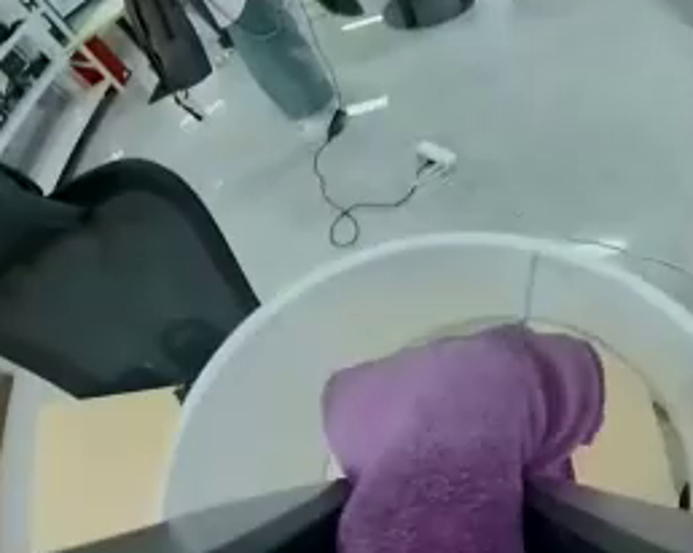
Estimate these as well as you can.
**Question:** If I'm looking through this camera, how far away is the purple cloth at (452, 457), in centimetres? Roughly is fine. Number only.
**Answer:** 8

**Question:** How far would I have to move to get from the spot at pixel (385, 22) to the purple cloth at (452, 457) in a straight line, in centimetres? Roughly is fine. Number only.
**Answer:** 267

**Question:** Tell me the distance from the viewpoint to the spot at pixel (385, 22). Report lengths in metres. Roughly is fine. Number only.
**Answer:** 2.22

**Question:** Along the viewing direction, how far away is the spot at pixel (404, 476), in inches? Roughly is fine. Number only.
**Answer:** 3

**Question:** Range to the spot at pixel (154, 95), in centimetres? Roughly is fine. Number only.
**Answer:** 309

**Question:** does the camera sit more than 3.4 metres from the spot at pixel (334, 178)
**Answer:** No

